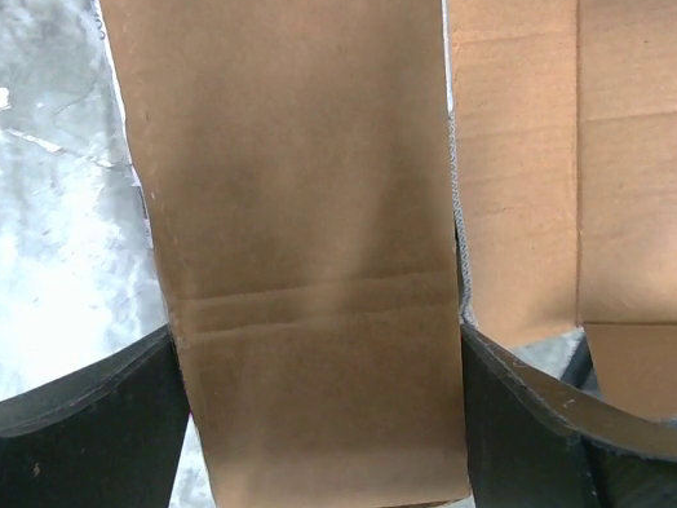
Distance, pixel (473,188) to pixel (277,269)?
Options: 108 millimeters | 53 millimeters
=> 108 millimeters
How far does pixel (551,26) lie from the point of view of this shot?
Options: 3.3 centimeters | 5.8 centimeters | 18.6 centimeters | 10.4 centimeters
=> 18.6 centimeters
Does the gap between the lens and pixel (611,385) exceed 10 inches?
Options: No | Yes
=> No
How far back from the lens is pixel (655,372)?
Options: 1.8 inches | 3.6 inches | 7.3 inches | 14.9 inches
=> 7.3 inches
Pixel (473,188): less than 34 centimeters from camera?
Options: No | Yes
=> Yes
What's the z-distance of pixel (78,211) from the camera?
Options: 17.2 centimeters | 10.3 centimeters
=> 17.2 centimeters
